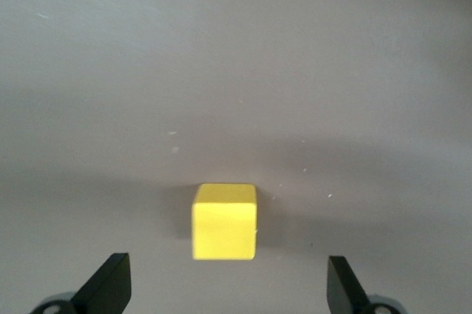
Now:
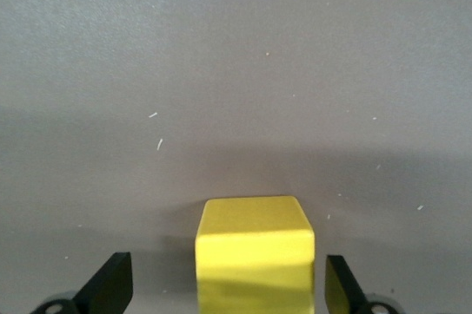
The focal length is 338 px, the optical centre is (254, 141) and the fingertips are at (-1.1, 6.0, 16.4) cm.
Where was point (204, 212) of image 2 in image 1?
[198, 191]
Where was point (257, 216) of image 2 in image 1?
[229, 194]
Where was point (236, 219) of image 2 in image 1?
[217, 195]
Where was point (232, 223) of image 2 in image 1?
[214, 197]
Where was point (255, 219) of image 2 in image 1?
[228, 196]
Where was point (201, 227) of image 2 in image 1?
[195, 199]
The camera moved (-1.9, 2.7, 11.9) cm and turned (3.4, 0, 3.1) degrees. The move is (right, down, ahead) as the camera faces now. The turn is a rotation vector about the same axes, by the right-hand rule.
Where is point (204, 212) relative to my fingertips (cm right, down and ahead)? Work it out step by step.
Same point in image 1: (198, 191)
Lens distortion: small
With the camera's turn undone = (198, 191) rotated by (-3.4, 0, -3.1) degrees = (201, 215)
Disparity in x = 201 - 204 = -3 px, too small to triangulate
Depth by eye ~ 16.3 cm
Right of the camera = (x - centre x) * depth / focal length = (204 - 254) * 16.3 / 338 = -2.4 cm
Down from the camera = (y - centre y) * depth / focal length = (212 - 141) * 16.3 / 338 = 3.4 cm
Offset = (right, down, depth) - fingertips = (-2.4, 3.4, 16.3) - (-1.1, 6.0, 16.4) = (-1.3, -2.6, -0.1) cm
If I closed now, would that point be between the fingertips? no
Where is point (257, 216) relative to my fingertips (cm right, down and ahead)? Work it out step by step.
Same point in image 1: (229, 194)
Lens distortion: small
With the camera's turn undone = (229, 194) rotated by (-3.4, 0, -3.1) degrees = (232, 216)
Disparity in x = 232 - 257 = -25 px
Pixels from centre = 232 - 254 = -22 px
Depth = (focal length * move right - pixels from centre * move ahead) / disparity = (338 * (-1.9) - (-22) * 11.9) / (-25) = (-642.2 - (-261.8)) / (-25) = -380.4 / (-25) = 15.2 cm
Right of the camera = (x - centre x) * depth / focal length = (257 - 254) * 15.2 / 338 = 0.1 cm
Down from the camera = (y - centre y) * depth / focal length = (216 - 141) * 15.2 / 338 = 3.4 cm
Offset = (right, down, depth) - fingertips = (0.1, 3.4, 15.2) - (-1.1, 6.0, 16.4) = (1.2, -2.6, -1.2) cm
If I closed now, would that point be between the fingertips? no
